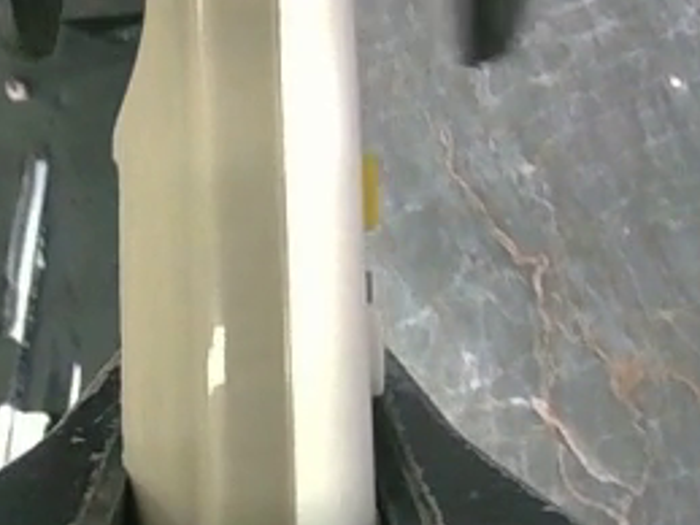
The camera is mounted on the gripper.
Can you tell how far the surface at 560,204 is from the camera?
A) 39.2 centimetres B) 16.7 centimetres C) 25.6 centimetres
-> A
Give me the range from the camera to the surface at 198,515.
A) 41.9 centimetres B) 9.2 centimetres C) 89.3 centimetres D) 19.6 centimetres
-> B
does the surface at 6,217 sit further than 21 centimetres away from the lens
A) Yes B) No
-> A
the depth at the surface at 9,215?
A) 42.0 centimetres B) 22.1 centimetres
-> A
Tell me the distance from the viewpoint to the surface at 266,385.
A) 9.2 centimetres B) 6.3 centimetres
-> A
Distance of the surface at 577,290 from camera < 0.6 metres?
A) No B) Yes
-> B
